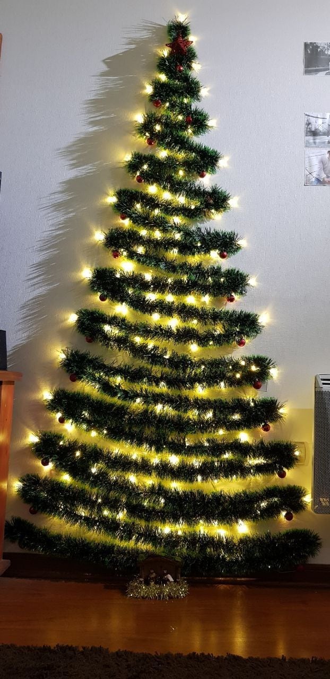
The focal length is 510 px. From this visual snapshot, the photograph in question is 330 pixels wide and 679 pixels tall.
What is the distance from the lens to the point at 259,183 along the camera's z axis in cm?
238

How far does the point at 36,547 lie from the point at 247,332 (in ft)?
4.38

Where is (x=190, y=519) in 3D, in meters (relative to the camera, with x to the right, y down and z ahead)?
(0.11, 0.78, 2.22)

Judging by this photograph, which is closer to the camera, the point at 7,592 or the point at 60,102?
the point at 7,592

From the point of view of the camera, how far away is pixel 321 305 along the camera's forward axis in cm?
236

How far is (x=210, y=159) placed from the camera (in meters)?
2.35

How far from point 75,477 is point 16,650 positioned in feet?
2.49

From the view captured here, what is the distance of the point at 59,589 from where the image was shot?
210 centimetres

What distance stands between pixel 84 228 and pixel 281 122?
3.42 feet

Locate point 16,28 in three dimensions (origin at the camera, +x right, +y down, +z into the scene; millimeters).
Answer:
(-710, -1482, 2439)

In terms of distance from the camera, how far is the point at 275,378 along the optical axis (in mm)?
2332

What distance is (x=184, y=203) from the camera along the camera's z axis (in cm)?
236

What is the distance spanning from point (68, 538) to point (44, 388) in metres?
0.67

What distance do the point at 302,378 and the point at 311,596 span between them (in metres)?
0.91

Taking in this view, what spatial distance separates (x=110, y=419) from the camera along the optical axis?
7.45 feet

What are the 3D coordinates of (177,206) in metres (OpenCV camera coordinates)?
(0.06, -0.61, 2.34)

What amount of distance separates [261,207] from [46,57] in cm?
124

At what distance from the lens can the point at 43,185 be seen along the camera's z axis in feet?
7.92

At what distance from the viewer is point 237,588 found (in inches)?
85.6
